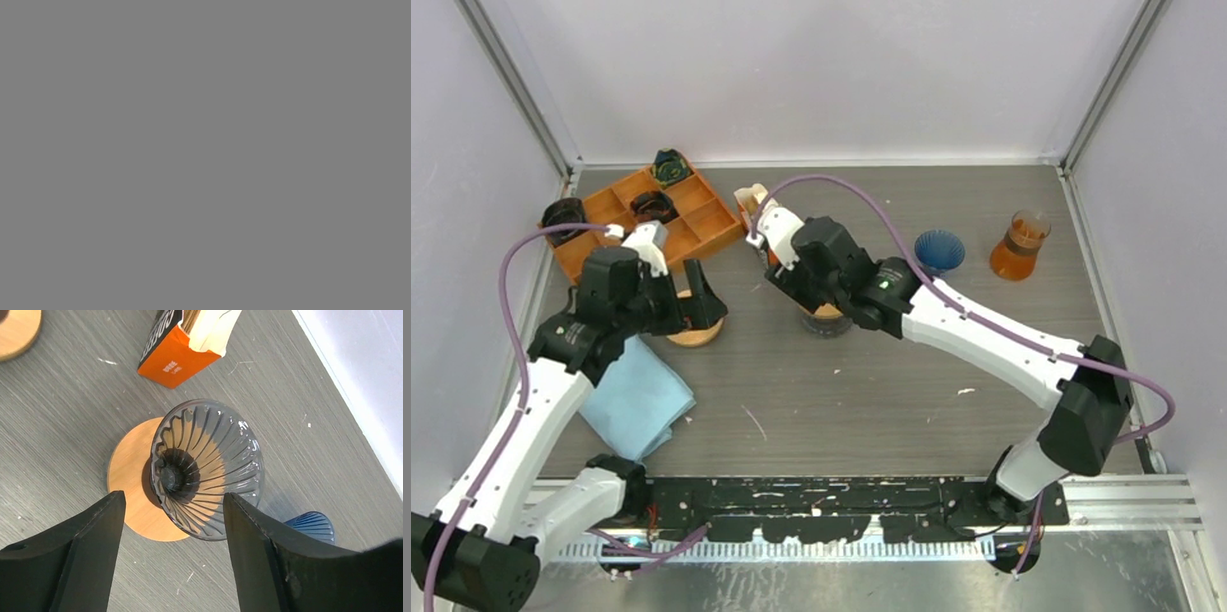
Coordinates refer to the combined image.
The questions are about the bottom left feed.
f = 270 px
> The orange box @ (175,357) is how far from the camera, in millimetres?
283 millimetres
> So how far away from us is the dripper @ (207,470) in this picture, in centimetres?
26.9 centimetres
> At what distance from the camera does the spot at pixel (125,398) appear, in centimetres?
34.9 centimetres
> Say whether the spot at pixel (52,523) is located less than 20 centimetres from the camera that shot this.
no
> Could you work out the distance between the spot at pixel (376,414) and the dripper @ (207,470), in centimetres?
45.8 centimetres
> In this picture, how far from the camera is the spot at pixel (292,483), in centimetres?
48.1 centimetres
